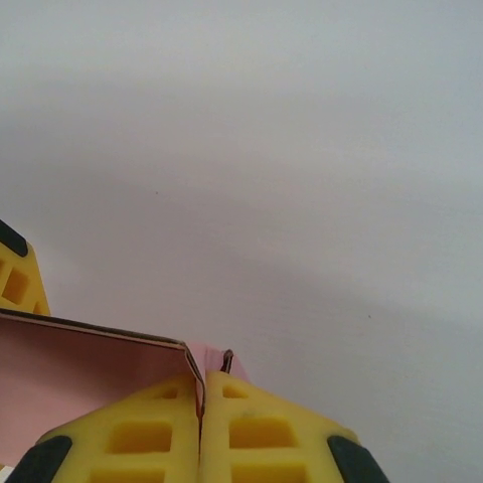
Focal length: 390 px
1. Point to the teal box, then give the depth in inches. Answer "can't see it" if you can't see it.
can't see it
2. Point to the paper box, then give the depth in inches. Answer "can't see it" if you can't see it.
73,377, 4 in
